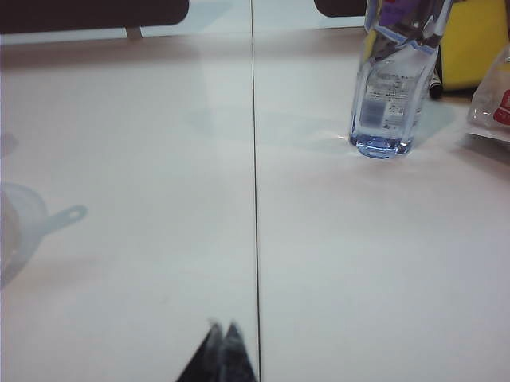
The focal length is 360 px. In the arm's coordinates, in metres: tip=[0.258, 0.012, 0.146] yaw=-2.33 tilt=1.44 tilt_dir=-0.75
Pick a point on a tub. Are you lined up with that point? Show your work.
Tub: at (12, 231)
Where the gripper would land if it went straight down: below the image
Offset right in the image ~ -0.194 m
Offset up in the image ~ 0.148 m
Image right, in the arm's axes = (cos(yaw), sin(yaw)) = (cos(-2.33), sin(-2.33)) = (-0.688, -0.725)
Image up, in the arm's axes = (-sin(yaw), cos(yaw)) = (0.725, -0.688)
Move = offset right * image right + offset up * image up = -0.194 * (-0.688, -0.725) + 0.148 * (0.725, -0.688) = (0.241, 0.039) m
Target = tip + move = (0.258, 0.012) + (0.241, 0.039) = (0.499, 0.051) m
Length of the move = sqrt(0.241**2 + 0.039**2) = 0.244 m
Lined up (within 0.02 m)? 0.244 >= 0.02, so no
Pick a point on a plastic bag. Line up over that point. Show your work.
Plastic bag: at (494, 104)
Where the gripper would land if it went straight down: below the image
Offset right in the image ~ 0.217 m
Offset up in the image ~ 0.264 m
Image right, in the arm's axes = (cos(yaw), sin(yaw)) = (cos(-2.33), sin(-2.33)) = (-0.688, -0.725)
Image up, in the arm's axes = (-sin(yaw), cos(yaw)) = (0.725, -0.688)
Move = offset right * image right + offset up * image up = 0.217 * (-0.688, -0.725) + 0.264 * (0.725, -0.688) = (0.042, -0.339) m
Target = tip + move = (0.258, 0.012) + (0.042, -0.339) = (0.300, -0.327) m
Length of the move = sqrt(0.042**2 + (-0.339)**2) = 0.342 m
Lined up before the move (within 0.02 m)? 0.342 >= 0.02, so no
